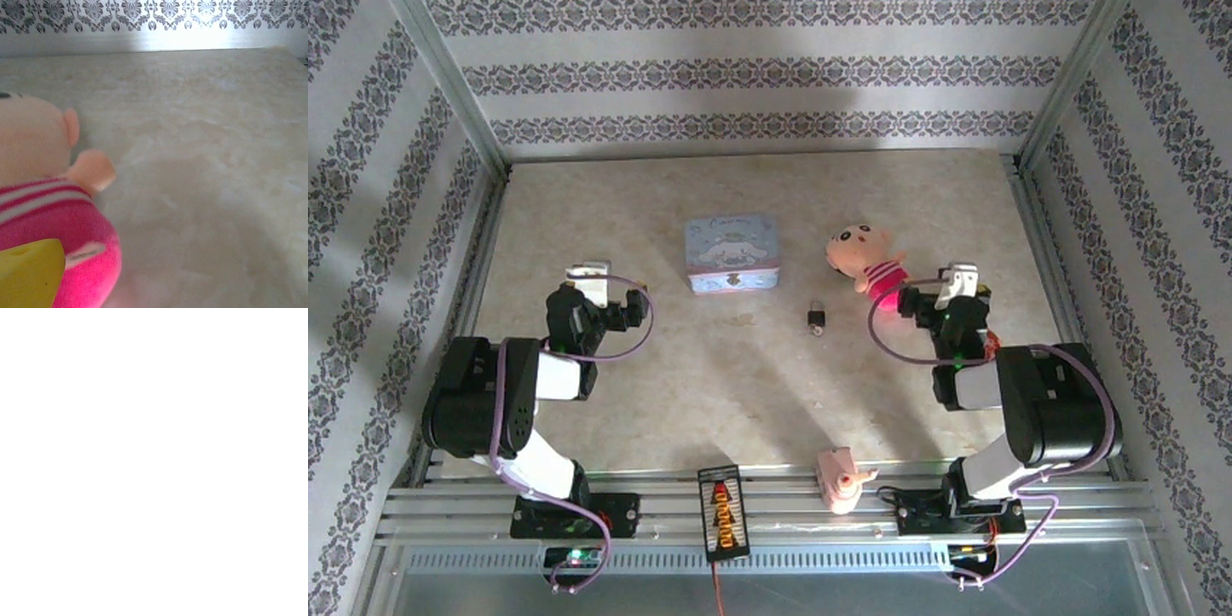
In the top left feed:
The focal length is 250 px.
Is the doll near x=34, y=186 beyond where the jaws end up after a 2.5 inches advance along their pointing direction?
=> nope
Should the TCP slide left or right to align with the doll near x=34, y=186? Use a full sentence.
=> With the gripper as reference, the doll near x=34, y=186 sits to the left.
